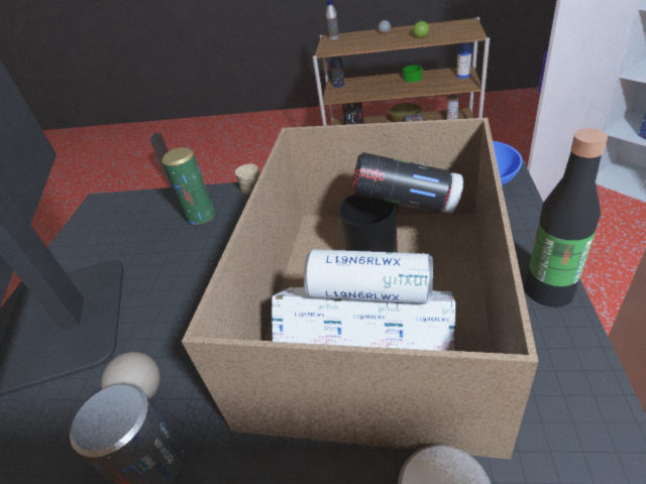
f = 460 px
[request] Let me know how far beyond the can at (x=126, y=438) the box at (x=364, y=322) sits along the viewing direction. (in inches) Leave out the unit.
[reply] 3.6
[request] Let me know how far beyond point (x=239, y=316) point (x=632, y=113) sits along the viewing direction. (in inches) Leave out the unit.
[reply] 61.6
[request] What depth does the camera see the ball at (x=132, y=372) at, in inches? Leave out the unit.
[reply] 21.0
